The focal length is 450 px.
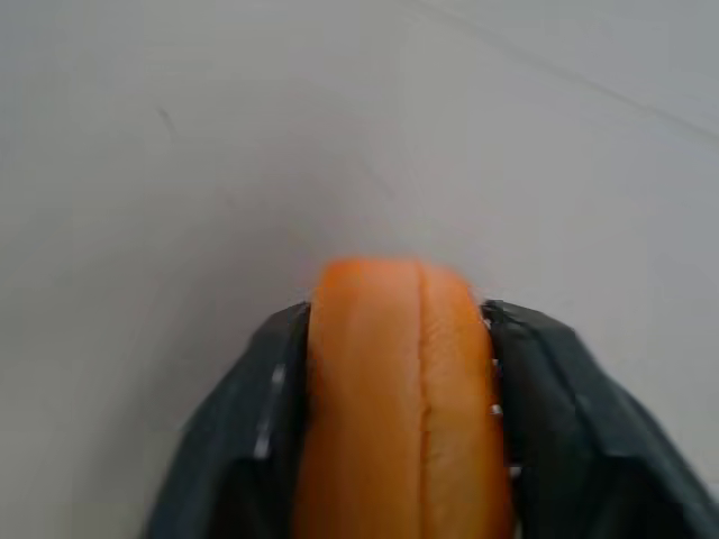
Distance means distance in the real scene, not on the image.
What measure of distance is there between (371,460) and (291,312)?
0.03 metres

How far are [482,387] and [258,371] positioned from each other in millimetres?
38

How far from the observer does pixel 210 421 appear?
62 millimetres

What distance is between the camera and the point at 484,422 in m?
0.07

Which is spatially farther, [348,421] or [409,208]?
[409,208]

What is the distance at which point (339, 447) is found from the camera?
0.234ft

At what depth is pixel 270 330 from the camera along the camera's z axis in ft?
0.26

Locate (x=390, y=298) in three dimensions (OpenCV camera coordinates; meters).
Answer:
(0.007, 0.005, 0.083)

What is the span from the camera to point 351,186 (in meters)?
0.14

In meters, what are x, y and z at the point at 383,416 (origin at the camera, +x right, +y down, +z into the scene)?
(0.005, 0.024, 0.071)

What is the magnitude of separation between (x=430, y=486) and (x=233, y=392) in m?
0.03

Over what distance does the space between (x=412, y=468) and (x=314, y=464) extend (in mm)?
17

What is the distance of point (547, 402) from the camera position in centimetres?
6.4

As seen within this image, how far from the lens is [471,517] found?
0.213 feet

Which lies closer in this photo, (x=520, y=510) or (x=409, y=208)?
(x=520, y=510)

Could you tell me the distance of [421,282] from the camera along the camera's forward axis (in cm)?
8.6

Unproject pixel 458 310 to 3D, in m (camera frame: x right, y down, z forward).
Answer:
(0.020, 0.008, 0.084)

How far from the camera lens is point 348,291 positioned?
0.281 feet

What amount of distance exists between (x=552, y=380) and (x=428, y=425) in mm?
20

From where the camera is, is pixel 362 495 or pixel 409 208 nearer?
pixel 362 495
